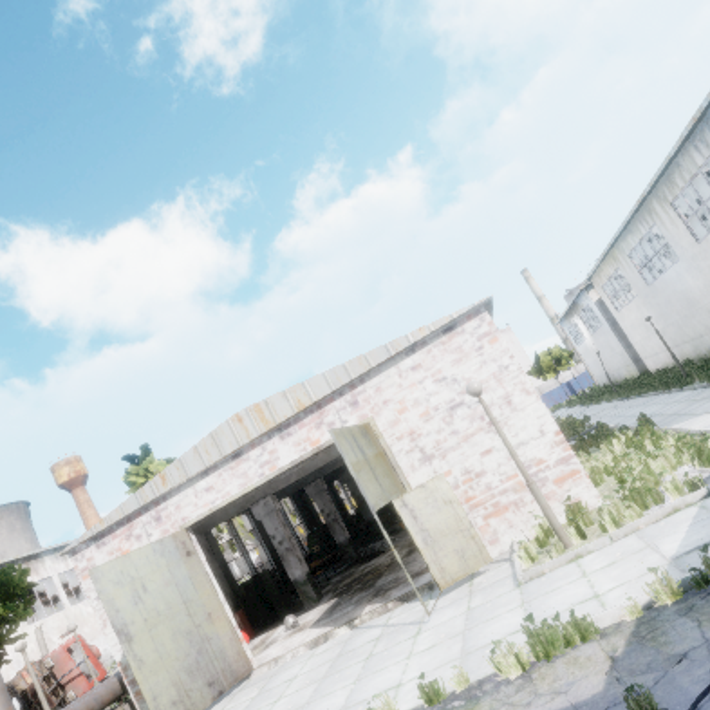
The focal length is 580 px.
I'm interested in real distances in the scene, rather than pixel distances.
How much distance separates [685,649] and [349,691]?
5.38 meters

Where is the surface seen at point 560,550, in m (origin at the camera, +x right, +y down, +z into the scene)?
(3.64, 3.51, 10.19)

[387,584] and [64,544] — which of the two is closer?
[387,584]

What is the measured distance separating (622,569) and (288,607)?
1551 centimetres

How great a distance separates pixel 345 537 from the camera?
81.3 ft

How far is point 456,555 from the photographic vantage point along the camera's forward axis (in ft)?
37.9

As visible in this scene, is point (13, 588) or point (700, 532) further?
point (13, 588)

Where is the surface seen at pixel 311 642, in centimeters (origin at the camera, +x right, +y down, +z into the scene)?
(-105, 690, 1321)

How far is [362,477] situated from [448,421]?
2971 millimetres

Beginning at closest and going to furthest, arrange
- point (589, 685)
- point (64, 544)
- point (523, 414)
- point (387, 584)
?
point (589, 685)
point (523, 414)
point (387, 584)
point (64, 544)

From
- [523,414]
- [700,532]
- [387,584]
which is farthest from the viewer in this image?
[387,584]

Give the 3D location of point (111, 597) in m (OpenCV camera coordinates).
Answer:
(-5.29, 5.28, 11.87)

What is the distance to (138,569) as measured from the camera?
12.7m

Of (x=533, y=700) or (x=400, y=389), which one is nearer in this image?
(x=533, y=700)

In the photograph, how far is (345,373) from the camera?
13.5 m

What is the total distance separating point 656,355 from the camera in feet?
124

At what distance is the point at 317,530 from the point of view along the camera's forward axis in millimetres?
28056

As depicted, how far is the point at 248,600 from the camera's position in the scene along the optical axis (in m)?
19.4

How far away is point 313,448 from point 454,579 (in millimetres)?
4414

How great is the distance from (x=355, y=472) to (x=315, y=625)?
6.57 metres

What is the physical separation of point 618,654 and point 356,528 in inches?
1133

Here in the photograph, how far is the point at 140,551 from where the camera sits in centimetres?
1296

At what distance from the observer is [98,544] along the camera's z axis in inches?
582
